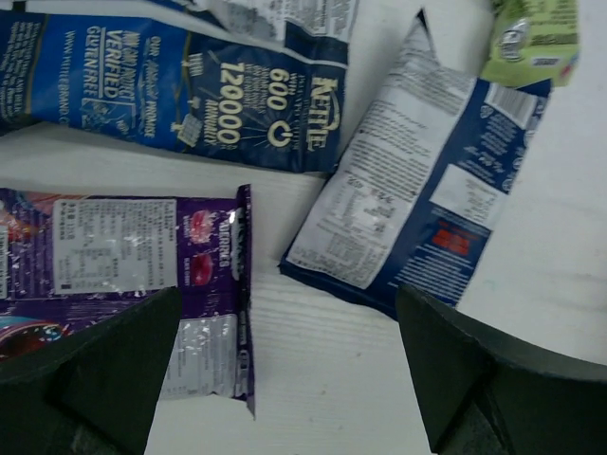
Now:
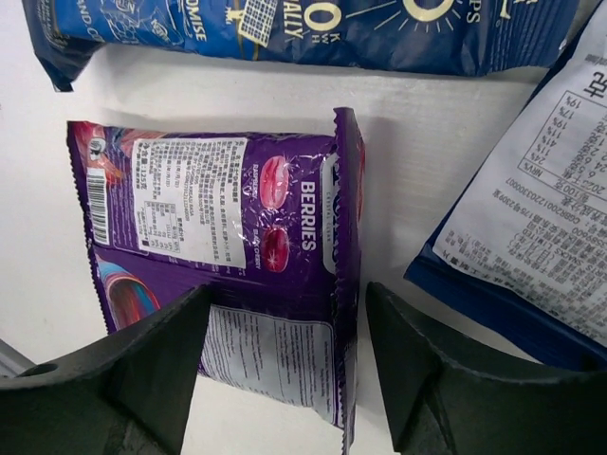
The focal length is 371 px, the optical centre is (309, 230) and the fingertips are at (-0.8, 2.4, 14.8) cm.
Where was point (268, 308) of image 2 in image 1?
[195, 313]
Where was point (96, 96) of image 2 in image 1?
out of view
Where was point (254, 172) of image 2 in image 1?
[185, 221]
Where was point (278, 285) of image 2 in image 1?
[203, 294]
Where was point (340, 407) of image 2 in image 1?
[241, 377]
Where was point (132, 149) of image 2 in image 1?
[53, 207]
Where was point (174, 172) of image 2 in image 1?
[108, 224]
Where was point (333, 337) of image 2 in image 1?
[238, 323]
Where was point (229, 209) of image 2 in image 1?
[166, 246]
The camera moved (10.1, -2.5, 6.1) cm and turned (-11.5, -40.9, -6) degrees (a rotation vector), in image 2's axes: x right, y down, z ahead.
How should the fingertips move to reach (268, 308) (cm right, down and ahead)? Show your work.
Same point in image 1: (195, 313)
Lens distortion: small
Without the rotation = (195, 313) rotated by (11.5, 40.9, 6) degrees = (468, 238)
Disparity in x = 468 - 268 = 200 px
Pixels from centre = 468 - 309 = 159 px
Depth = (focal length · move right - pixels from centre · move ahead) / disparity = (371 · 10.1 - 159 · 6.1) / 200 = (3747.1 - 969.9) / 200 = 2777.2 / 200 = 13.9 cm
Right of the camera = (x - centre x) · depth / focal length = (268 - 309) · 13.9 / 371 = -1.5 cm
Down from the camera = (y - centre y) · depth / focal length = (308 - 230) · 13.9 / 371 = 2.9 cm
Offset = (right, down, depth) - fingertips = (-1.5, 2.9, 13.9) - (-0.8, 2.4, 14.8) = (-0.7, 0.5, -0.9) cm
If I closed now, would that point be between the fingertips? yes
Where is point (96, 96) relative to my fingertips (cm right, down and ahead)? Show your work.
Same point in image 1: out of view, so can't triangulate
Depth ≈ 19.8 cm
Right of the camera ≈ -11.6 cm
Down from the camera ≈ -7.3 cm
Offset = (right, down, depth) - fingertips = (-11.6, -7.3, 19.8) - (-0.8, 2.4, 14.8) = (-10.8, -9.7, 5.0) cm
If I closed now, would that point be between the fingertips? no
